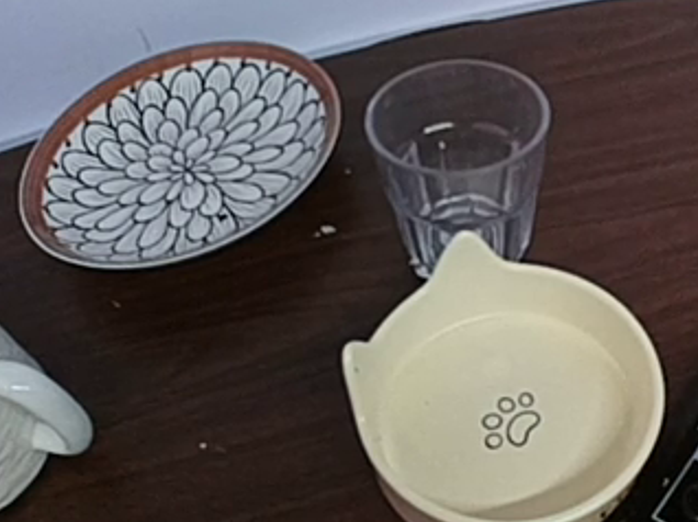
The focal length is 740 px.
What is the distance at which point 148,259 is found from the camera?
40.0 cm

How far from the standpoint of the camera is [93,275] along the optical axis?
427mm

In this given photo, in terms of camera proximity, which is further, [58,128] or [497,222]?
[58,128]

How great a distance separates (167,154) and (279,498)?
0.251m

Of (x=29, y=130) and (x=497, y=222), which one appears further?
(x=29, y=130)

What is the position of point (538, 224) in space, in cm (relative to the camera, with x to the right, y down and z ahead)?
(10.4, -2.0, 39.4)

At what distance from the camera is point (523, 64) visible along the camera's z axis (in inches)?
19.50

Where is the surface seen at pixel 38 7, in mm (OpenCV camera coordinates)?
(-233, -183, 493)

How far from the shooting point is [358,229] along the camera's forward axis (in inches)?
16.36

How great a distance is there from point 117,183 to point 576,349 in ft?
0.997

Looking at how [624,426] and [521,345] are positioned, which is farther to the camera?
[521,345]

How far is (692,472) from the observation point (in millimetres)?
271

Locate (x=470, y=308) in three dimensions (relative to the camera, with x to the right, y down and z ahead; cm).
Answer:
(5.6, 2.2, 33.8)

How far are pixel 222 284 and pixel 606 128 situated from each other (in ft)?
0.827

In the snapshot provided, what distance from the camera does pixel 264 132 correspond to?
470mm

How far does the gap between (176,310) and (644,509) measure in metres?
0.259

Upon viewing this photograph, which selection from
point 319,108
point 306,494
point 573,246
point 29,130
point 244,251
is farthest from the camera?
point 29,130

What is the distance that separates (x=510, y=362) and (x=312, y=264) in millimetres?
128

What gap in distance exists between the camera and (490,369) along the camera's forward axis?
0.329m

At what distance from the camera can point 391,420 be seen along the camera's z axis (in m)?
0.320

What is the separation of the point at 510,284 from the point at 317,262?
0.117 m

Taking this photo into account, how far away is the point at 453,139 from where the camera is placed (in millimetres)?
376

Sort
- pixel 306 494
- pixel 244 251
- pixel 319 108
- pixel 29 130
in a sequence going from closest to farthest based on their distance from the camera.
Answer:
pixel 306 494
pixel 244 251
pixel 319 108
pixel 29 130
